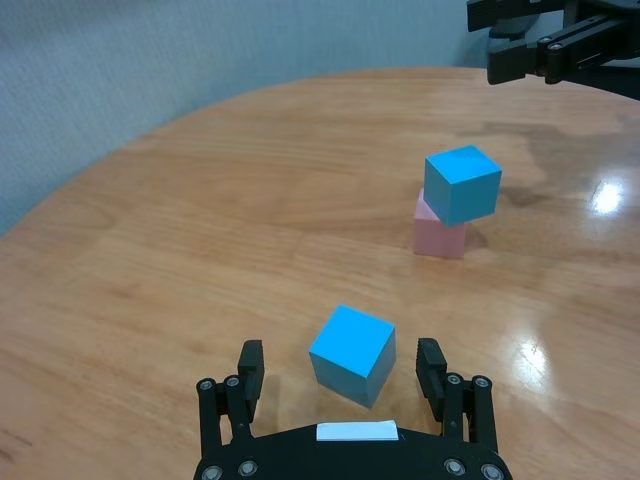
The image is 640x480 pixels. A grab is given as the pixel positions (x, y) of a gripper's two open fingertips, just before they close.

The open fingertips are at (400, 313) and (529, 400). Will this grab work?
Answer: No

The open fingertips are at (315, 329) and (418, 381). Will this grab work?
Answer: Yes

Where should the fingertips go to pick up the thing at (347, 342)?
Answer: [[304, 329], [414, 413]]

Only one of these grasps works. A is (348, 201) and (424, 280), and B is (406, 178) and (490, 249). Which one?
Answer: B

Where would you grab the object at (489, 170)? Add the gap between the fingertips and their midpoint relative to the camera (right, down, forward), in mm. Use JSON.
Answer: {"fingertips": [[392, 235], [513, 188]], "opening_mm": 82, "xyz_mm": [82, -19, 230]}

